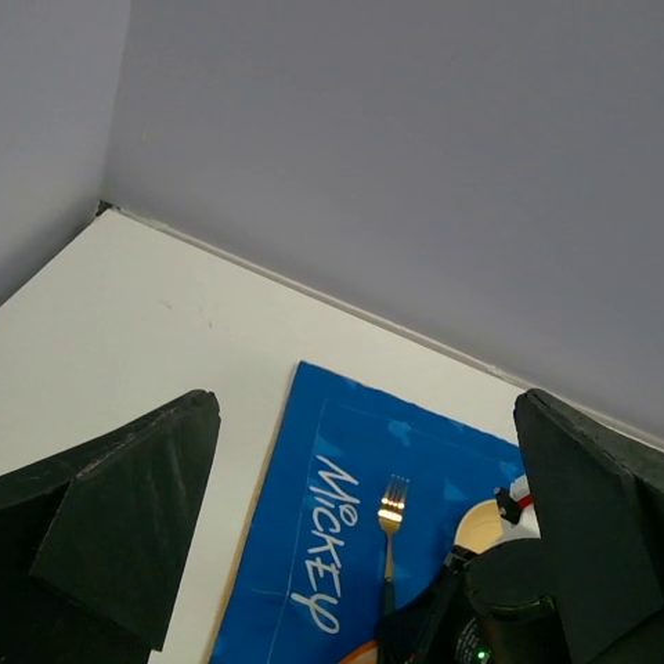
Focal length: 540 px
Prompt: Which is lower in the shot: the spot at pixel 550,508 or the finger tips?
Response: The spot at pixel 550,508 is lower in the shot.

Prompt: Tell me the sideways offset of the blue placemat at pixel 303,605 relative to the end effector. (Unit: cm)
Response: That's 6.3 cm to the left.

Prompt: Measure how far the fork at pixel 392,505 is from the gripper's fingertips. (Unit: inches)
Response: My estimate: 17.0 in.

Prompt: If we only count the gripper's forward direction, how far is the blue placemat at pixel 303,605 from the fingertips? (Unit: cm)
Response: Roughly 2.7 cm.

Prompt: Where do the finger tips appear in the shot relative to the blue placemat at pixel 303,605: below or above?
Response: The finger tips appear above the blue placemat at pixel 303,605 in the shot.

